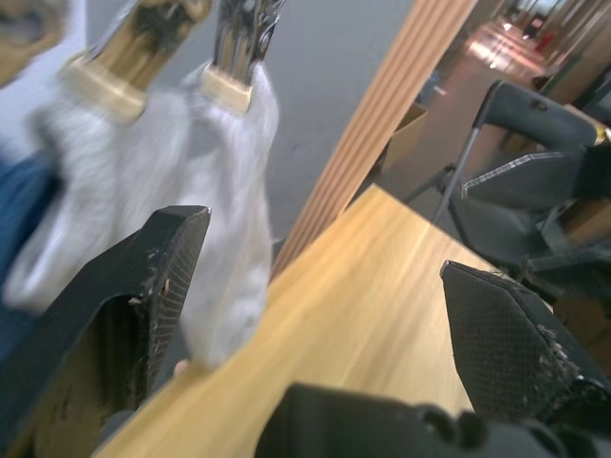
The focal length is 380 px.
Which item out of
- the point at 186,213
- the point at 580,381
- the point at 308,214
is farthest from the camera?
the point at 308,214

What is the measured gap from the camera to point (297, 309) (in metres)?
0.383

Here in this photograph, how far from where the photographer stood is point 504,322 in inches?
3.06

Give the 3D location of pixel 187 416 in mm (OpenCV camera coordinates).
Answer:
(-88, 143, 286)

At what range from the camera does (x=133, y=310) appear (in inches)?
2.48

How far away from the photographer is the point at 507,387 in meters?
0.075

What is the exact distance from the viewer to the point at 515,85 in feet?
3.039

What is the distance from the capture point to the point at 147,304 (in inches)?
2.47

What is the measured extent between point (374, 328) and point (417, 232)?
168 millimetres

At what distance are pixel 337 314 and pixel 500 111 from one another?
2.721ft

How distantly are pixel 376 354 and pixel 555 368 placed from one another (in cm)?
31.2

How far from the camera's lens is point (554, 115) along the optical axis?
3.146 feet

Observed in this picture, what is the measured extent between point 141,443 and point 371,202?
387 millimetres

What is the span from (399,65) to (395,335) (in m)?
0.266

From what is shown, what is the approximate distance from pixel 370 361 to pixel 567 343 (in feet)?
1.001

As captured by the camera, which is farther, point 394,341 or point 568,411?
point 394,341

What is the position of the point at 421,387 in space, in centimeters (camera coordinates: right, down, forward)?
(10.8, 14.5, 34.2)

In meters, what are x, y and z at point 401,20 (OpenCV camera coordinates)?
(0.090, -0.192, 0.343)

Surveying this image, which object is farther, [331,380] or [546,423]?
[331,380]

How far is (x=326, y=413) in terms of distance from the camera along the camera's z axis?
4.9 cm

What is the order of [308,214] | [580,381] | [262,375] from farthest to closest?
1. [308,214]
2. [262,375]
3. [580,381]

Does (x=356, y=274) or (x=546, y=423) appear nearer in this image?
(x=546, y=423)

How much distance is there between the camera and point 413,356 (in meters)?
0.365
